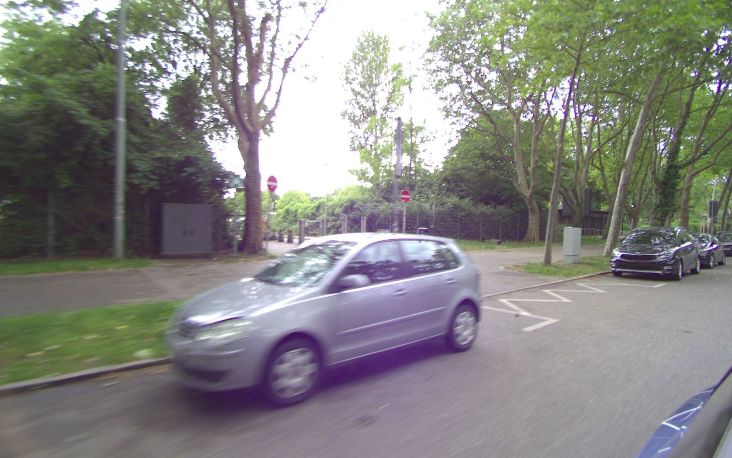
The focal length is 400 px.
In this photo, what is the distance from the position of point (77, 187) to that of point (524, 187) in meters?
26.9

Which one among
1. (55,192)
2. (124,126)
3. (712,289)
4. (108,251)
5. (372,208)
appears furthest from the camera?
(372,208)

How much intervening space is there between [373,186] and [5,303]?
2436 cm

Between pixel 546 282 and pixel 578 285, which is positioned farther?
pixel 546 282

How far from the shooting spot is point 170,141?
14371 mm

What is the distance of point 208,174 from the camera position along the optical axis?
488 inches

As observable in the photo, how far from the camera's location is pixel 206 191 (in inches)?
547

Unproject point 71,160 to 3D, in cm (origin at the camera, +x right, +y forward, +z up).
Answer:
(-852, 1129, 191)

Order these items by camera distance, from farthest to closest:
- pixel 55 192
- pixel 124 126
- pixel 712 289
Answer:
pixel 124 126 → pixel 55 192 → pixel 712 289

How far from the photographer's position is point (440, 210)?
24332 millimetres

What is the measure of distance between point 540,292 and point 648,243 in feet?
18.8

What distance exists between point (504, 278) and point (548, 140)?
107 feet

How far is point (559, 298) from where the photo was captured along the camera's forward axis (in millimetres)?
8543

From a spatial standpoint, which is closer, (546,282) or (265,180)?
(546,282)

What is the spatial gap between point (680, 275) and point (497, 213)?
16181 millimetres

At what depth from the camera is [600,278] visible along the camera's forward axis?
11909 millimetres

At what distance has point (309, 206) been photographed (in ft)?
107

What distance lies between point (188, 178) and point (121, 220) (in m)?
2.41

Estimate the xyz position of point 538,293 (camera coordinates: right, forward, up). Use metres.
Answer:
(3.87, 9.08, -1.40)

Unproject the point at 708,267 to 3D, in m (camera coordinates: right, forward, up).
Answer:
(13.23, 15.74, -1.42)

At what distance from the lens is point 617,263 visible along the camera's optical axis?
1299cm

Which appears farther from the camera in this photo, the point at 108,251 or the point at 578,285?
the point at 108,251

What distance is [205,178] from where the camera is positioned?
1234 centimetres
